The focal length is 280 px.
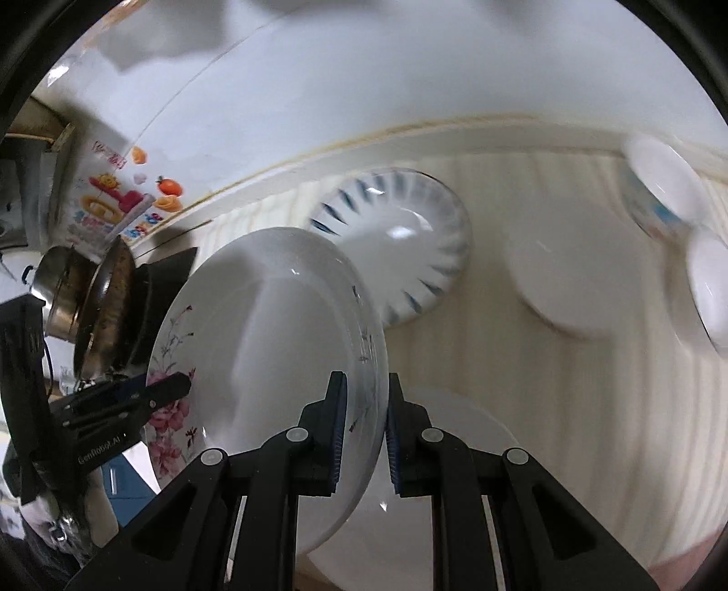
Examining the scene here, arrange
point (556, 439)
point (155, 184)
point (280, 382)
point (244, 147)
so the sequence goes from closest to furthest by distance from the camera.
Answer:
point (280, 382) → point (556, 439) → point (244, 147) → point (155, 184)

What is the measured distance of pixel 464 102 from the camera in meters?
0.229

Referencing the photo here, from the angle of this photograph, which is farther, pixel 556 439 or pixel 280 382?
pixel 556 439

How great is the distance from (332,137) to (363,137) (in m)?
0.040

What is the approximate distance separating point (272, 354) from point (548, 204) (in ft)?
0.889

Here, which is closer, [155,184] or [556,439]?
[556,439]

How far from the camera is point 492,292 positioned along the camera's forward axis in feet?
0.756

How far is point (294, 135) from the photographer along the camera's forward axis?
0.305 meters

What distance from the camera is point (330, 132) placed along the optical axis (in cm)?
29.9

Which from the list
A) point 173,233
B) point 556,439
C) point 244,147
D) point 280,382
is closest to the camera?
point 280,382

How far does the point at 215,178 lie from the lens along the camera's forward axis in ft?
1.264

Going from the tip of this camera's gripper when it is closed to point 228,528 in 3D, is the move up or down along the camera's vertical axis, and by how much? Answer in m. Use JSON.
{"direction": "down", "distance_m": 0.018}

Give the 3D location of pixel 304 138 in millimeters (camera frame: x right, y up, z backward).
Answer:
(-75, 221, -311)

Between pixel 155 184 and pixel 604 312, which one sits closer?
pixel 604 312

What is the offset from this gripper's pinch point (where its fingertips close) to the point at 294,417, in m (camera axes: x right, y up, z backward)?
(-0.038, -0.022, -0.012)

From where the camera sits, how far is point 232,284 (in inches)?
6.94

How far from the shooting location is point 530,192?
239mm

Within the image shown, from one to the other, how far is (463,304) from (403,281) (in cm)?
6.3

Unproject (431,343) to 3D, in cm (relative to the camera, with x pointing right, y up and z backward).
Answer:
(6.0, -3.0, -24.0)

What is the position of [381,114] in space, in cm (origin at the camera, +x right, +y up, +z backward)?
(2.2, 22.4, -26.7)

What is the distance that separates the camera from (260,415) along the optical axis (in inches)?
5.87

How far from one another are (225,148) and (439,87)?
0.965ft

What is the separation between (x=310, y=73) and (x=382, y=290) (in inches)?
9.74

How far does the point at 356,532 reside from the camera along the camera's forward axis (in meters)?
0.201

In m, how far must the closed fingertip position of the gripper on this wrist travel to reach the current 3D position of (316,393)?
0.027

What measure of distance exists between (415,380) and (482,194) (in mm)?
202

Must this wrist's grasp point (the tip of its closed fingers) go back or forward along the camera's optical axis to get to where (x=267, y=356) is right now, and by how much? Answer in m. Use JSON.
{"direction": "forward", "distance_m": 0.028}
